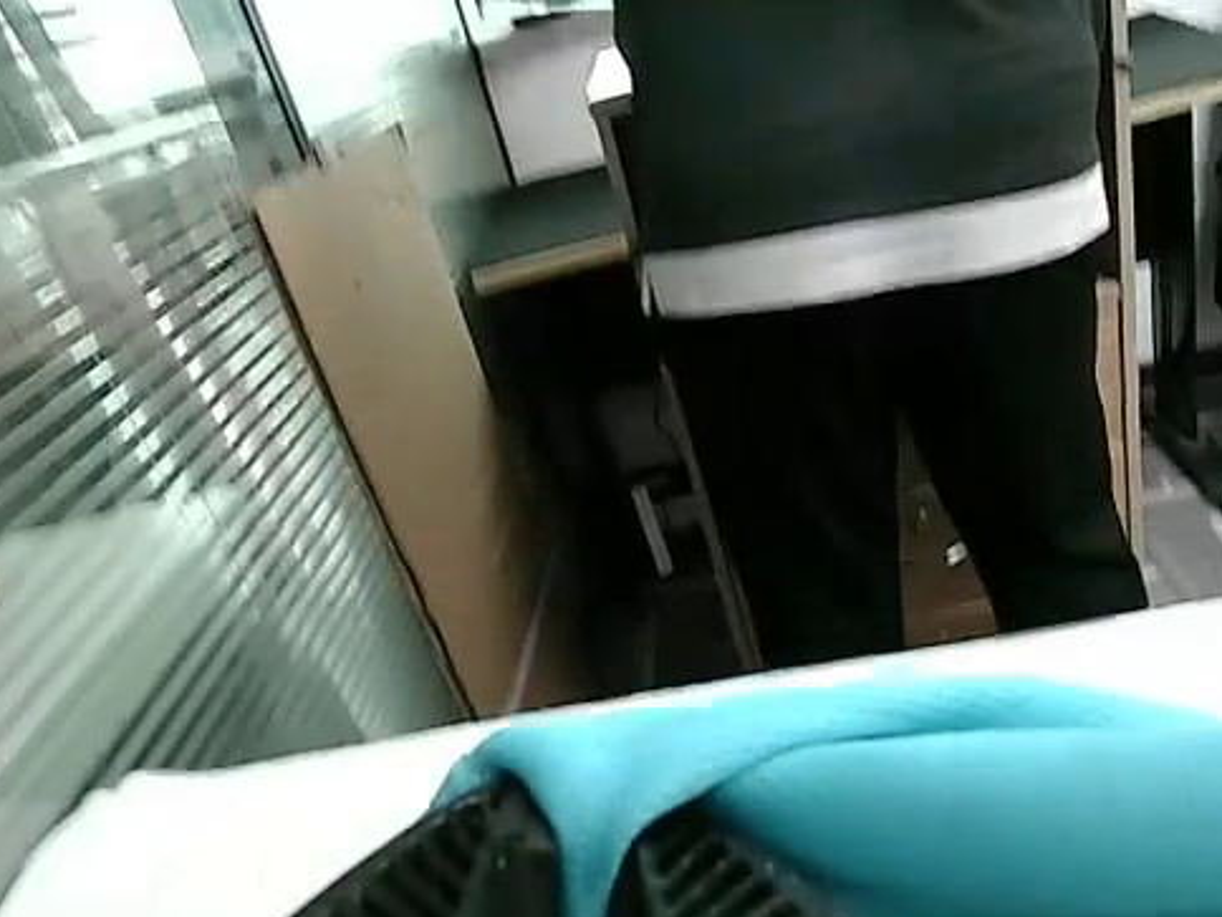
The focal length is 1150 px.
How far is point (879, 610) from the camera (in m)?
0.98
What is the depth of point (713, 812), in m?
0.12
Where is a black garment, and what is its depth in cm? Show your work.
Pixel: (796, 397)
Edges: (714, 497), (1105, 432)
Span in the image = sqrt((1105 - 714)^2 + (497 - 432)^2) = 396 px
Actual span ≈ 31.3 cm
Distance = focal length * actual span / span in the image = 1150 * 31.3 / 396 = 90.9 cm
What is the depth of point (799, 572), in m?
0.95
